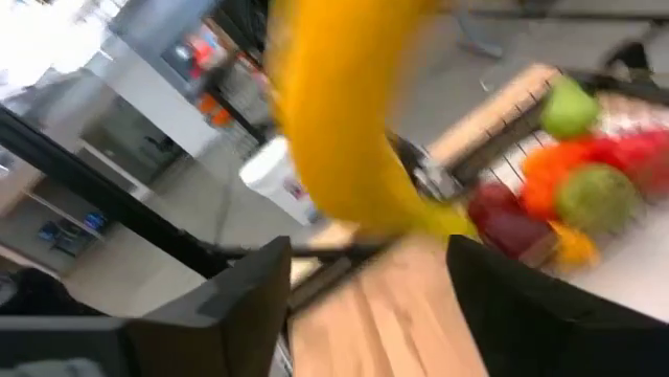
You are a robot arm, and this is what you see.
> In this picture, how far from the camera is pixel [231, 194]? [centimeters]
approx. 405.7 centimeters
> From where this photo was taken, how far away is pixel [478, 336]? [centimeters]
approx. 8.8 centimeters
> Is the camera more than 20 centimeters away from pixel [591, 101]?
yes
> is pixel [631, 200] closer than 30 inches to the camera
yes
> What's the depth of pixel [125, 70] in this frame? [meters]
approx. 4.788 meters
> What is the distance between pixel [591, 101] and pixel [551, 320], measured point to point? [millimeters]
approx. 514 millimeters
